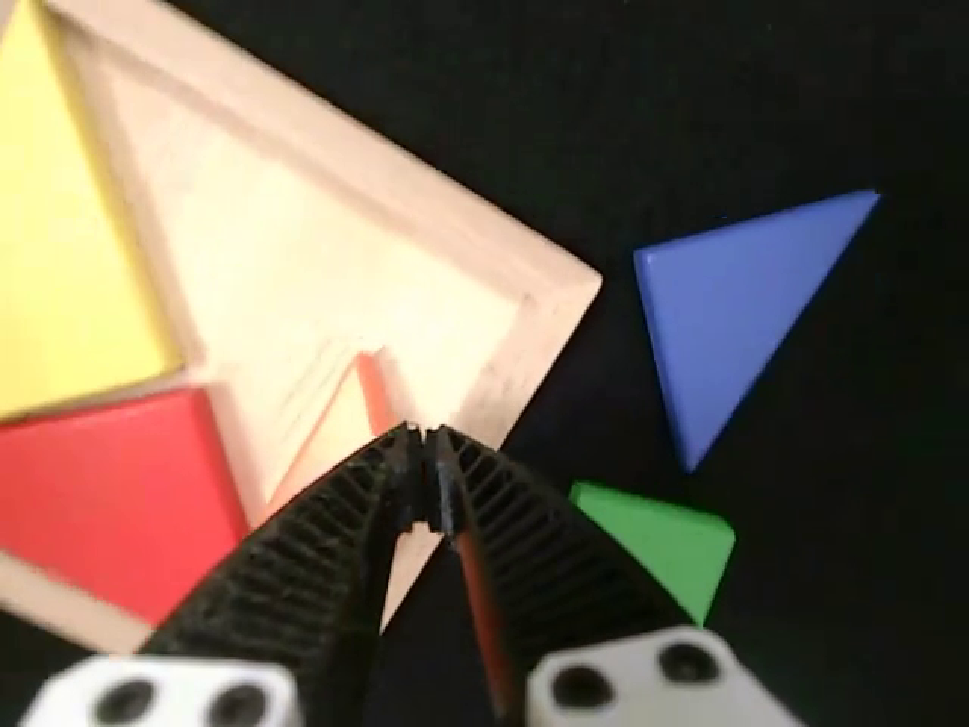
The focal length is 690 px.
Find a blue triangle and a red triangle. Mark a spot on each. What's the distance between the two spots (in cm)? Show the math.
Blue triangle: pixel (742, 303), depth ≈ 13.9 cm
Red triangle: pixel (121, 500), depth ≈ 13.9 cm
Offset in the image plane ≈ 13.1 cm
Depth offset = 13.9 - 13.9 = 0.0 cm
Distance = √(offset in the image plane² + depth offset²) = √(13.1² + 0.0²) = 13.1 cm
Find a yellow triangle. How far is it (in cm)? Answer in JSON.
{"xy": [61, 258], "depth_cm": 13.1}
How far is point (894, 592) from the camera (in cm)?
16.2
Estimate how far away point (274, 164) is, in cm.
13.4
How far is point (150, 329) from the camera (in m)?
0.133
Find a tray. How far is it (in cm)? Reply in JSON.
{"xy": [500, 258], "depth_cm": 13.6}
